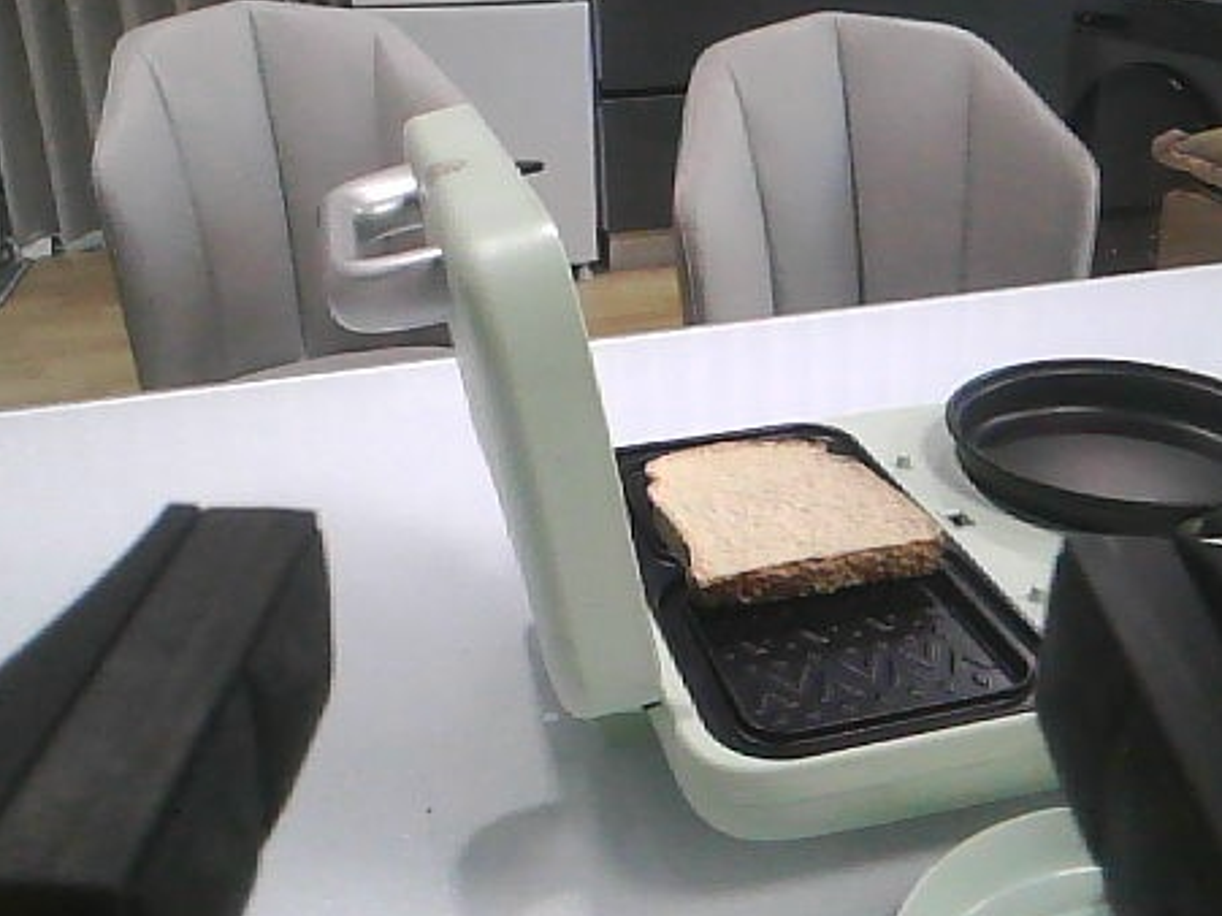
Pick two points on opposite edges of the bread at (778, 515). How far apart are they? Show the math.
Actual size ~ 10.6 cm
Opposite edges: (662, 533), (906, 496)
Apparent size = sqrt((906 - 662)**2 + (533 - 496)**2) = 247 px
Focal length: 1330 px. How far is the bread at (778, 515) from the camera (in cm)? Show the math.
Depth = focal length * actual size / apparent size = 1330 * 10.6 / 247 = 57.1 cm
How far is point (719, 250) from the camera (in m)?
1.395
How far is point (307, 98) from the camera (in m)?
1.728
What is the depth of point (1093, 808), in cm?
9.8
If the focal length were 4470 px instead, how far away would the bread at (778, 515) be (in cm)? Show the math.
Depth = focal length * actual size / apparent size = 4470 * 10.6 / 247 = 191.8 cm
